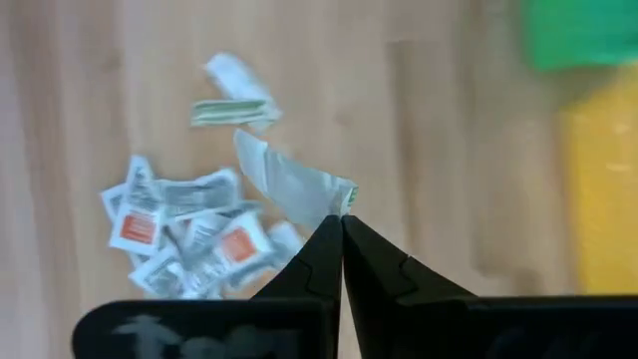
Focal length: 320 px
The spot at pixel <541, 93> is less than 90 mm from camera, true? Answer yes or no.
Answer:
no
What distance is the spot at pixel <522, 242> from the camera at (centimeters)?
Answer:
roughly 21.0 cm
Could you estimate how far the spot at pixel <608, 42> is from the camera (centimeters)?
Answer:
roughly 20.4 cm
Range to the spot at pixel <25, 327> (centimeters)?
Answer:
roughly 21.9 cm
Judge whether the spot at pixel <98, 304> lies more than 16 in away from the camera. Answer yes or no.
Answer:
no
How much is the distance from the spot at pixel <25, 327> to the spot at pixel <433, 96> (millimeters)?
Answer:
roughly 313 mm
